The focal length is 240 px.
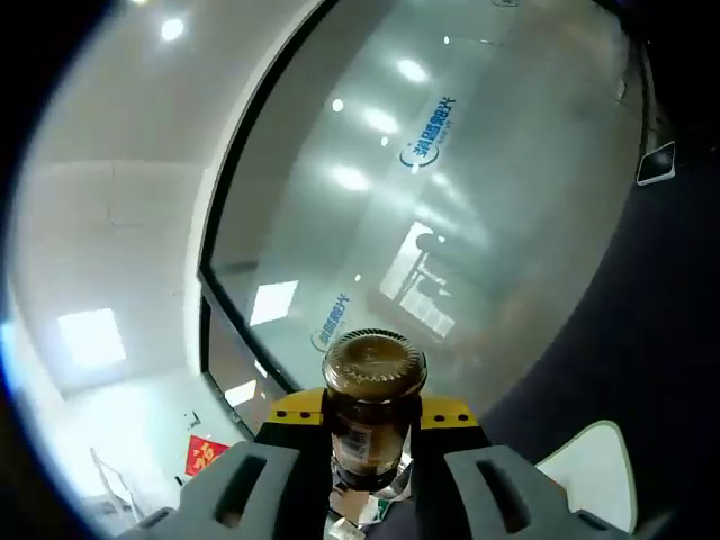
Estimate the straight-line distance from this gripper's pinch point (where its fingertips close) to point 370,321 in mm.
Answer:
566

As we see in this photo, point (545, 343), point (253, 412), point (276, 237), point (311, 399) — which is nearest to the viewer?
point (311, 399)

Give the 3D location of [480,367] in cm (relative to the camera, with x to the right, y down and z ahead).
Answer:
(28.3, 23.8, 54.5)

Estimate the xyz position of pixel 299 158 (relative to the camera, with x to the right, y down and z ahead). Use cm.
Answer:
(-27.0, -44.0, 77.4)

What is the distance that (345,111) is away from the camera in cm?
66.3

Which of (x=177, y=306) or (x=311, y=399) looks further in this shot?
(x=177, y=306)

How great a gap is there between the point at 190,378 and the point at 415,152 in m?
2.281

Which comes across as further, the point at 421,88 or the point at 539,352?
the point at 421,88

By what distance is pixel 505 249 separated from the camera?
49.5cm

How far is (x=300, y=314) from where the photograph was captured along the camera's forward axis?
32.62 inches

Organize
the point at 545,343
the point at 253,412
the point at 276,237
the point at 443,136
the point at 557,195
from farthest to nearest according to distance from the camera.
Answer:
the point at 253,412 > the point at 276,237 > the point at 443,136 > the point at 545,343 > the point at 557,195

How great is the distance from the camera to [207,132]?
87.7 centimetres

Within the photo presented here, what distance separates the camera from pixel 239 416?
1.453m

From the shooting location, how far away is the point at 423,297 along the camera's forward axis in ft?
1.987

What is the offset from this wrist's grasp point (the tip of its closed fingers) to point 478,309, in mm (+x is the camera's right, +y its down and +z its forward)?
(249, 27, 412)

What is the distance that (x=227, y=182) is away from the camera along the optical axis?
1.070 m

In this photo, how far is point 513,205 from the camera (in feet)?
1.551

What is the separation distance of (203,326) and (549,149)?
2.140 metres

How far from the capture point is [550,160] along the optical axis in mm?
405

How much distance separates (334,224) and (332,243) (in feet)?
0.198

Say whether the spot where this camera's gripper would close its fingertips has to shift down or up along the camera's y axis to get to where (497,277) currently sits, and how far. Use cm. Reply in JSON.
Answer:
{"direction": "up", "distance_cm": 5.4}

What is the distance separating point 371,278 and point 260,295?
22.11 inches

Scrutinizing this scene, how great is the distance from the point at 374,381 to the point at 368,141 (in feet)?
2.342

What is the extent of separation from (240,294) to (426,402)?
117.0cm

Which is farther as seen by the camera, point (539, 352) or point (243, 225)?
point (243, 225)

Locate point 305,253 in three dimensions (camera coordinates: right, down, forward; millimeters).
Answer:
(-230, -78, 789)

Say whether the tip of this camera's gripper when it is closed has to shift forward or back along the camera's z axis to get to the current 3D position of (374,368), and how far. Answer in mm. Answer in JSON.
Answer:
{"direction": "back", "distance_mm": 46}
